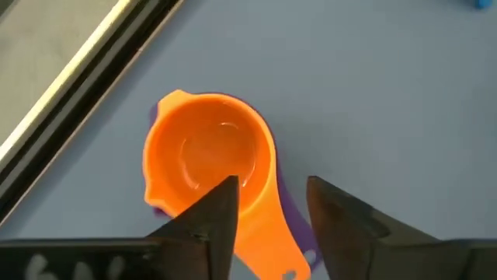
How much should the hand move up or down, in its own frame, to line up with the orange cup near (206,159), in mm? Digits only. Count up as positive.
-23
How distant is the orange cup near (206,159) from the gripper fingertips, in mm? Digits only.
96
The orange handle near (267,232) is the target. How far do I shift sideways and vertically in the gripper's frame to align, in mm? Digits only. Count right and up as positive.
2, -67
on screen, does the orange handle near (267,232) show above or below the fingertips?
below
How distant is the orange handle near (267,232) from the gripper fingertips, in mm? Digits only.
84
